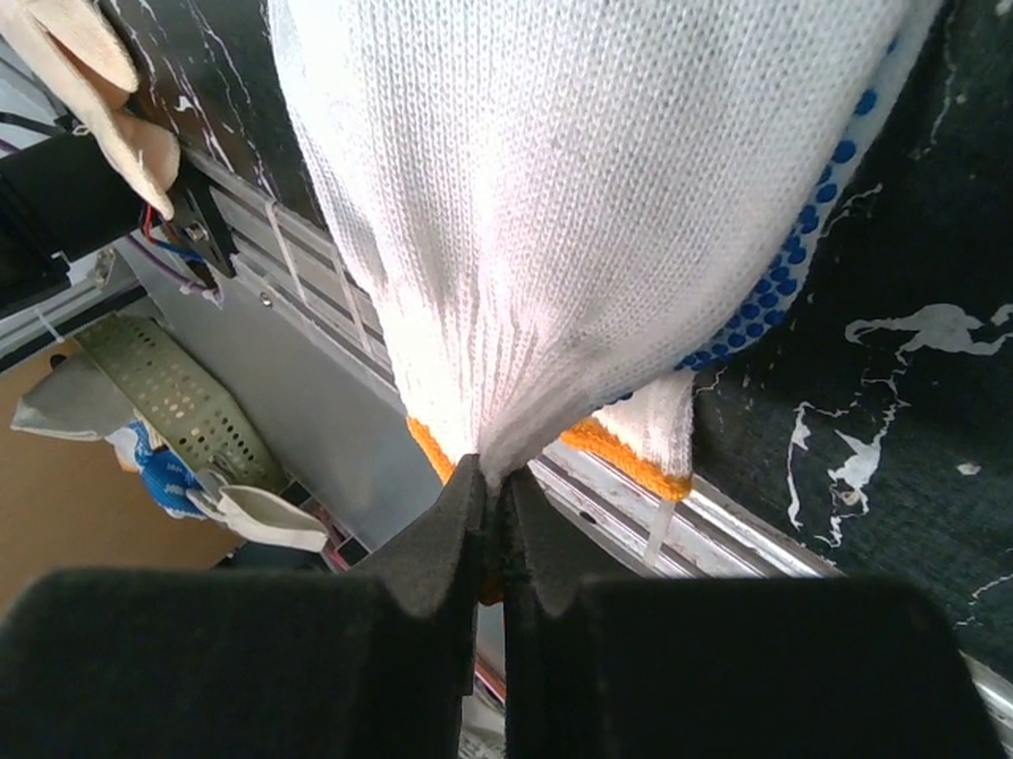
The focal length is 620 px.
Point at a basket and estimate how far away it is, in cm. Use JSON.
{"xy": [170, 391], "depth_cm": 69.6}
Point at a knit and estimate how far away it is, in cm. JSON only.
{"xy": [561, 185], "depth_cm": 9.9}
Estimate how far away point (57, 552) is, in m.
0.922
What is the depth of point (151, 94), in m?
0.291
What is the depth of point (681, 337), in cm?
10.6
